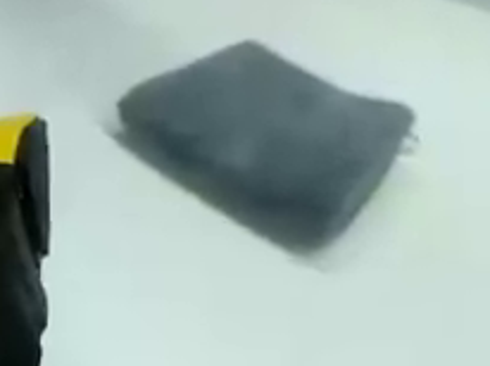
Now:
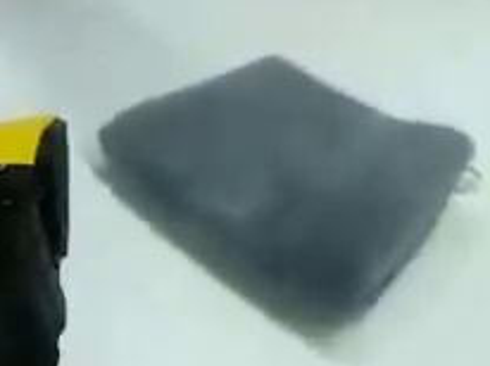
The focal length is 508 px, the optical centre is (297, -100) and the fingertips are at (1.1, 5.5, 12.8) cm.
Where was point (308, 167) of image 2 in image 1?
[286, 130]
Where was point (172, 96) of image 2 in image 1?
[176, 74]
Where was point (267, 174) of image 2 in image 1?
[256, 135]
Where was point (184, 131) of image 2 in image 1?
[188, 102]
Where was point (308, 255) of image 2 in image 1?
[294, 193]
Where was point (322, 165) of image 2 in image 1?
[297, 128]
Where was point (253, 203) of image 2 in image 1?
[247, 157]
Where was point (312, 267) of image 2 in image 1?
[296, 205]
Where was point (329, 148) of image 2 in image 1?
[302, 116]
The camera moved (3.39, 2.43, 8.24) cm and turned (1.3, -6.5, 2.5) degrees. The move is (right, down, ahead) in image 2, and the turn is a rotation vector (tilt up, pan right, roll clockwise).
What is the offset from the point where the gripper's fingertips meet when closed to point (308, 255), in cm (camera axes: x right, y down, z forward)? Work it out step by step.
In image 1: (294, 193)
Lens distortion: significant, but it mostly cancels in the depth
Corrected for the turn = (294, 193) rotated by (-1.3, 6.5, -2.5) degrees = (366, 209)
Shift in x = 366 - 308 = 58 px
Pixels from centre = 366 - 297 = 69 px
Depth = (focal length * move right - pixels from centre * move ahead) / shift = (508 * 3.39 - 69 * 8.24) / 58 = (1722.12 - 568.56) / 58 = 1153.56 / 58 = 19.9 cm
Right of the camera ~ 0.5 cm
Down from the camera ~ 17.0 cm
From the fingertips = (right, down, depth) - fingertips = (0.5, 17.0, 19.9) - (1.1, 5.5, 12.8) = (-0.6, 11.5, 7.1) cm
Between the fingers? no
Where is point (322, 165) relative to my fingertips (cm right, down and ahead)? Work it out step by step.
In image 1: (297, 128)
Lens distortion: significant, but it mostly cancels in the depth
Corrected for the turn = (297, 128) rotated by (-1.3, 6.5, -2.5) degrees = (366, 142)
Shift in x = 366 - 322 = 44 px
Pixels from centre = 366 - 297 = 69 px
Depth = (focal length * move right - pixels from centre * move ahead) / shift = (508 * 3.39 - 69 * 8.24) / 44 = (1722.12 - 568.56) / 44 = 1153.56 / 44 = 26.2 cm
Right of the camera ~ 1.4 cm
Down from the camera ~ 15.2 cm
From the fingertips = (right, down, depth) - fingertips = (1.4, 15.2, 26.2) - (1.1, 5.5, 12.8) = (0.3, 9.7, 13.4) cm
Between the fingers? no
